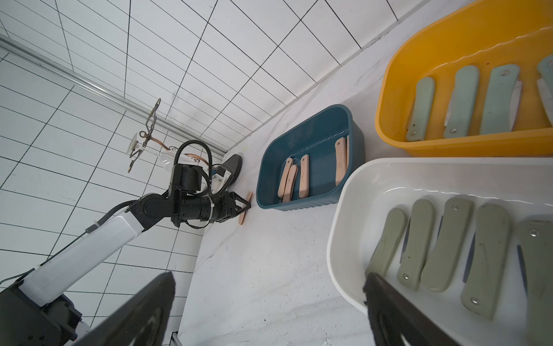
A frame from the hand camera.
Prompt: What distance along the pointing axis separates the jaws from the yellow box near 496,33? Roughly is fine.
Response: 213 millimeters along the approach axis.

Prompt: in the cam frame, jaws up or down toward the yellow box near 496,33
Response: That's a move up.

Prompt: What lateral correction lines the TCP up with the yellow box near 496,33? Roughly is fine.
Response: Roughly 267 millimeters to the right.

